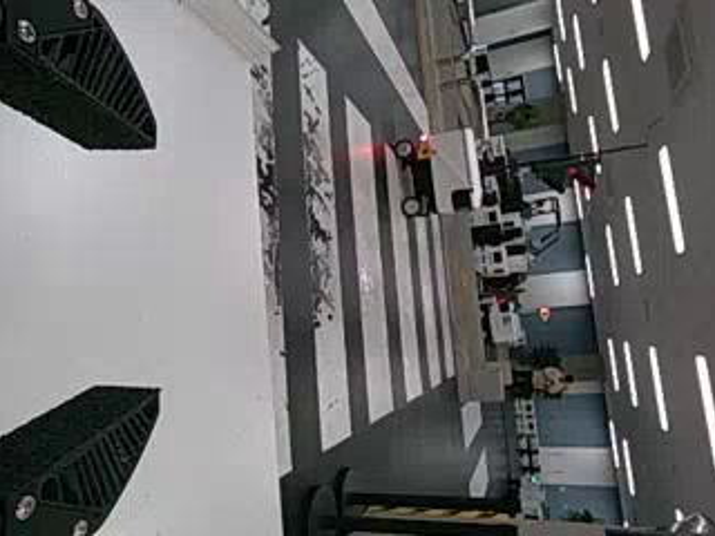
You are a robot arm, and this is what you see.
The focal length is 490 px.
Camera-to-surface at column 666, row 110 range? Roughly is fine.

In this image, the depth of the surface at column 666, row 110 is roughly 556 cm.

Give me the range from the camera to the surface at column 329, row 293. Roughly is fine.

From the look of it, the surface at column 329, row 293 is 274 cm from the camera.

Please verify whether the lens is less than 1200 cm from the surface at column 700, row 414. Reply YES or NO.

YES

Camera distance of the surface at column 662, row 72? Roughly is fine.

The picture puts the surface at column 662, row 72 at a depth of 552 cm.

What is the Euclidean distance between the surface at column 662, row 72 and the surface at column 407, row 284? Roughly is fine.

The straight-line distance between the surface at column 662, row 72 and the surface at column 407, row 284 is 390 cm.

